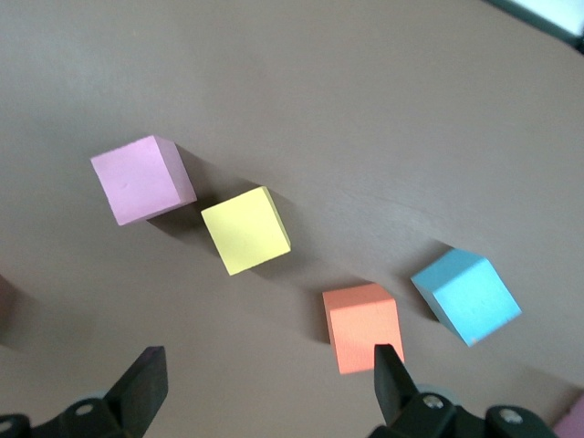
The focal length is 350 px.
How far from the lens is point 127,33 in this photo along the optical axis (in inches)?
13.77

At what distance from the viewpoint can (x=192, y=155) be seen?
1.183 feet

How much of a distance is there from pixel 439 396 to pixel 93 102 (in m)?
0.391

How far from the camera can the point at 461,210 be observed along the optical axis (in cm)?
36.9

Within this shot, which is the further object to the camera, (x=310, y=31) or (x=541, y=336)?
(x=541, y=336)

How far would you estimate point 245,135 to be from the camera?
1.181ft

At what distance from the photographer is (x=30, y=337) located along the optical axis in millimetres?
372

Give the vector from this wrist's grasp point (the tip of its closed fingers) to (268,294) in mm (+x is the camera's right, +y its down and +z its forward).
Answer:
(-16, 18, 210)

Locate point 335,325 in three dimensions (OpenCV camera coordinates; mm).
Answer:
(37, 93, 314)

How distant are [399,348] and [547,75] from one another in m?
0.314

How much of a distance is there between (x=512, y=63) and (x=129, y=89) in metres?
0.391

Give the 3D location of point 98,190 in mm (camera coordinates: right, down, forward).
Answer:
(-202, -31, 362)

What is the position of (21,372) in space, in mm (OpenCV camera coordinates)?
(-292, 163, 375)

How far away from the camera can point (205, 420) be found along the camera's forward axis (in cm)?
38.3

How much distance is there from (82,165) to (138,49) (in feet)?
0.428

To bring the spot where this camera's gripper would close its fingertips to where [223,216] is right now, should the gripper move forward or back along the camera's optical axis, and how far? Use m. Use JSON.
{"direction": "forward", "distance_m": 0.144}

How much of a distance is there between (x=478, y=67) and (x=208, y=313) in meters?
0.378

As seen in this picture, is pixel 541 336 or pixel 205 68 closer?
pixel 205 68

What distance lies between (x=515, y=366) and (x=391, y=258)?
18.5 centimetres

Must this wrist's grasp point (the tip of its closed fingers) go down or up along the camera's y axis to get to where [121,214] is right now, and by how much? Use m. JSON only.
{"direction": "up", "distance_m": 0.065}

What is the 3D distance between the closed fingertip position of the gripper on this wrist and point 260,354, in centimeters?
23.2

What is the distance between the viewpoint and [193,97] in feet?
1.167

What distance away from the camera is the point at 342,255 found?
0.372m

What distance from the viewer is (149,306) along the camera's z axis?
1.221 feet
